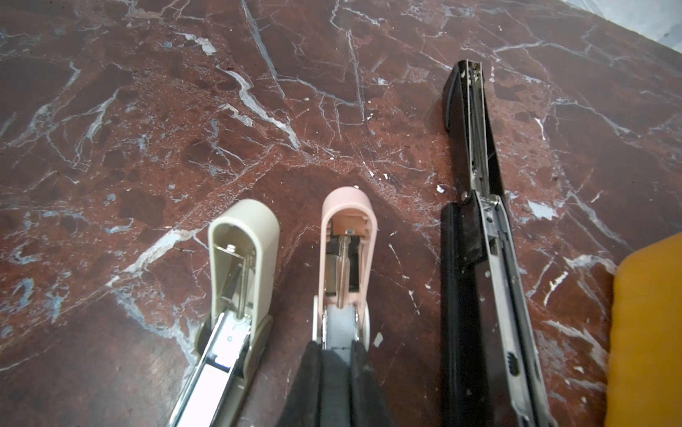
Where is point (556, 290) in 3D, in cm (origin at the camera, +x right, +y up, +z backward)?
(14.5, -4.5, -15.5)

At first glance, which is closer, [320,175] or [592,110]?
[320,175]

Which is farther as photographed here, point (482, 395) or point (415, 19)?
point (415, 19)

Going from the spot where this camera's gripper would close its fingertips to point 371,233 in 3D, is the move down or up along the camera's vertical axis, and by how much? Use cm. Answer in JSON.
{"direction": "up", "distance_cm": 4.4}

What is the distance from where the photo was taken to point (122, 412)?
114 millimetres

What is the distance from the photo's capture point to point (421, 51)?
270mm

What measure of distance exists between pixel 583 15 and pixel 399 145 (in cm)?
38.7

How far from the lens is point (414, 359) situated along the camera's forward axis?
13.1cm

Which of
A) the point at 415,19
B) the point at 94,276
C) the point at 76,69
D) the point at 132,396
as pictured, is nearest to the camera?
the point at 132,396

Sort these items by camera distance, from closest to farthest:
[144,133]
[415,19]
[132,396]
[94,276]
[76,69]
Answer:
[132,396] < [94,276] < [144,133] < [76,69] < [415,19]

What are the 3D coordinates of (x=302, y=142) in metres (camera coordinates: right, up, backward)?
(-0.025, 0.056, -0.197)

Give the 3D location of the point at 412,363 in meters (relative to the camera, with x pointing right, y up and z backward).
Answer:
(0.044, -0.075, -0.130)

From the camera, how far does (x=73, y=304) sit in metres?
0.133

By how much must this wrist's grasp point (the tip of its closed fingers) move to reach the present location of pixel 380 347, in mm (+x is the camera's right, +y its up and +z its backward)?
(28, -18, -39)

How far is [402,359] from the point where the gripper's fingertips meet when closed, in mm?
58

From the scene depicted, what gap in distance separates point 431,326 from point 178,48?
321 millimetres

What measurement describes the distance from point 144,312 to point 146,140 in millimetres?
125

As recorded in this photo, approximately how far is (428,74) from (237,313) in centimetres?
27.0

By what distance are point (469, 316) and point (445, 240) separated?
46 mm

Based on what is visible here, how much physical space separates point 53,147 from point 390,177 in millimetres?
253

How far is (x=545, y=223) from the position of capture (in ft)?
0.582

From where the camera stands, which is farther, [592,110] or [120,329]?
[592,110]

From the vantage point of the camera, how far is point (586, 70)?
275 mm

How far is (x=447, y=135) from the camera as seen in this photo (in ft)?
0.696

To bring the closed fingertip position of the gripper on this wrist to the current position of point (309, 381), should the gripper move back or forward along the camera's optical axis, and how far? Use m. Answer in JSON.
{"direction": "back", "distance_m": 0.023}

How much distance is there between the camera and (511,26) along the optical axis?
310 mm

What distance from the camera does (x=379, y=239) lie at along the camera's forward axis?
0.163 metres
